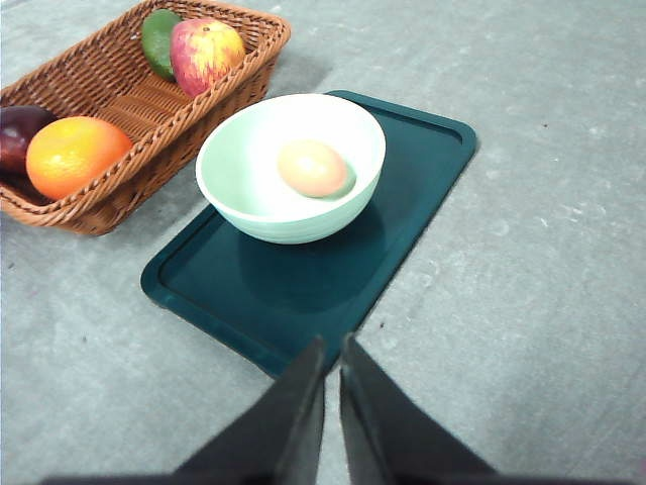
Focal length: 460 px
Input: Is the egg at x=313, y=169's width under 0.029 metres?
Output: nope
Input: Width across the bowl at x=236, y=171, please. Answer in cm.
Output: 12.7 centimetres
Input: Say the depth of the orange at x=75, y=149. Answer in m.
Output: 0.342 metres
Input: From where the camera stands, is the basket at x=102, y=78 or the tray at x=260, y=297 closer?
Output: the tray
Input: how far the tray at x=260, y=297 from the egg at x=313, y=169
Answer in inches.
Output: 4.0 inches
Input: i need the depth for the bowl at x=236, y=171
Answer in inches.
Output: 14.0 inches
